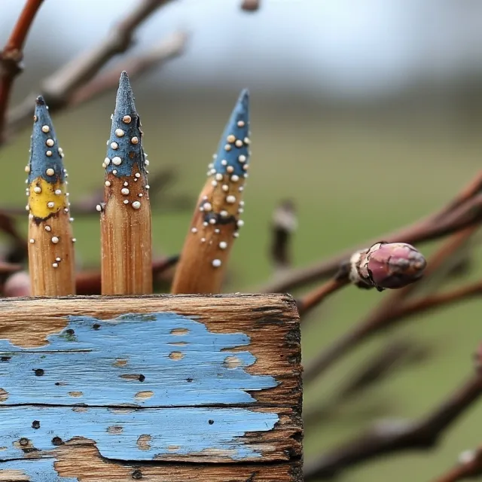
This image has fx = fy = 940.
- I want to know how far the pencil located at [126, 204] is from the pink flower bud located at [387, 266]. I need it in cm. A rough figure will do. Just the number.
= 4
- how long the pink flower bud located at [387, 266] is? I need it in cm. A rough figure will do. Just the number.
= 1
